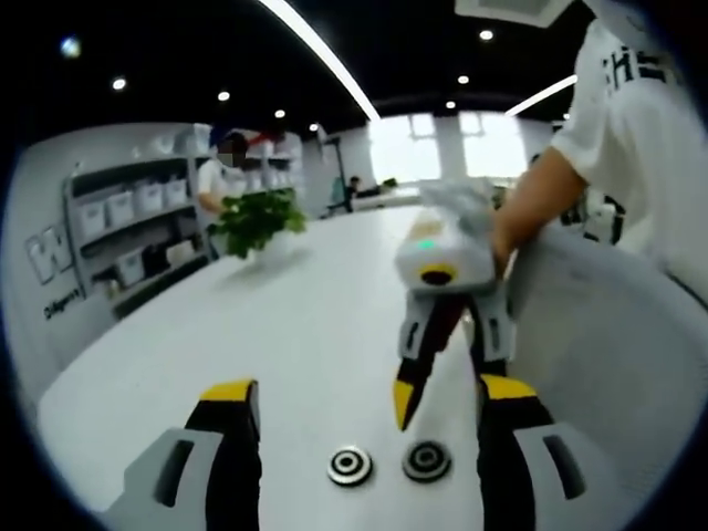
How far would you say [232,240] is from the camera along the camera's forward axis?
734mm

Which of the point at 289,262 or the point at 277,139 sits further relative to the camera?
the point at 277,139

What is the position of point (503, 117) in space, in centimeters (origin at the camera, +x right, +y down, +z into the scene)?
(309.1, -340.3, 363.4)

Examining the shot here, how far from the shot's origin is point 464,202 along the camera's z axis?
145mm

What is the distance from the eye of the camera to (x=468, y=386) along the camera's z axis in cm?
24.1

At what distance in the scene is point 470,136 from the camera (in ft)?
13.21

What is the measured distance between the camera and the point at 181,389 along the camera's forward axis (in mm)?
273

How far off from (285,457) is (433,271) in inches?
9.28

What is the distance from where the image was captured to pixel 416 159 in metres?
4.50

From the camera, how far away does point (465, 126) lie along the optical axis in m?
3.98

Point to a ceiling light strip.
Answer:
(320, 55)

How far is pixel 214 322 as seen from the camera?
49.0 cm

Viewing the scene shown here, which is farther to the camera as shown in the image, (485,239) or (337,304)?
(337,304)

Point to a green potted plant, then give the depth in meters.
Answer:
[257, 219], 0.719 meters

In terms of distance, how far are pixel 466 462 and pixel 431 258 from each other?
194 mm

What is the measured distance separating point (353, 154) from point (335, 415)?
535.7 cm

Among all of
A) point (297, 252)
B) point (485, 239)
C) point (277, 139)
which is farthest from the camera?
point (277, 139)

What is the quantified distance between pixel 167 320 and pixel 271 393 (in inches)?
21.22

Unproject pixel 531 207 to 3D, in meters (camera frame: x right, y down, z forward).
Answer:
(0.192, -0.075, 0.210)
